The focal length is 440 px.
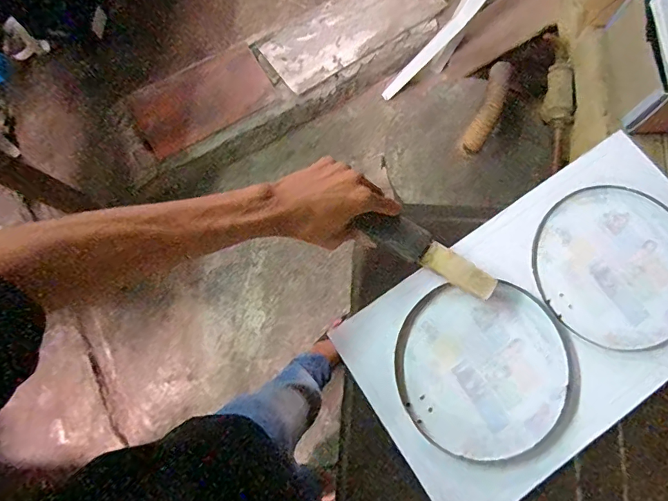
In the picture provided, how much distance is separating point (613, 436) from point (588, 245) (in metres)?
0.279

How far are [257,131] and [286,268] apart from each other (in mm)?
444

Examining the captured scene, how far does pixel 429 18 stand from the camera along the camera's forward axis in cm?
137.4

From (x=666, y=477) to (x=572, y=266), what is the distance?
0.920 feet

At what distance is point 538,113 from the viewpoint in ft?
3.100

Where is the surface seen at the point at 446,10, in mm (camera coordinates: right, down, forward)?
(375, -804, 1379)

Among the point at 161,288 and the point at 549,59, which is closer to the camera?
the point at 549,59

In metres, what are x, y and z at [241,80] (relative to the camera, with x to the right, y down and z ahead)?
(-0.291, -0.545, 1.398)

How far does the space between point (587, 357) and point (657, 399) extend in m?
0.172

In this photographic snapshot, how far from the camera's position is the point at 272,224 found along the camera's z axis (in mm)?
414

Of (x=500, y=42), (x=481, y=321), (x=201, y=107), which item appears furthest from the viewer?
(x=201, y=107)

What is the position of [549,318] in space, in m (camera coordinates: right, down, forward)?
(0.257, 0.081, 0.502)

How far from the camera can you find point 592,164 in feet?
1.728

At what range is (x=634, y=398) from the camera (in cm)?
47.1

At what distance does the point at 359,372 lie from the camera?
0.520 meters

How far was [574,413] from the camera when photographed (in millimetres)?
478

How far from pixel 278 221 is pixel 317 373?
0.606 m

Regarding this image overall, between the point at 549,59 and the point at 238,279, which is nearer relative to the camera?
the point at 549,59

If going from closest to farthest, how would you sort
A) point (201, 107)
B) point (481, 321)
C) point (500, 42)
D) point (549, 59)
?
point (481, 321) < point (549, 59) < point (500, 42) < point (201, 107)

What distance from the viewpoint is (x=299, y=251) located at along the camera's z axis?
1408 millimetres

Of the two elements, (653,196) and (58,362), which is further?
(58,362)

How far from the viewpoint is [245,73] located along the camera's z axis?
139.7cm

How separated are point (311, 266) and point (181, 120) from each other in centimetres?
61.5
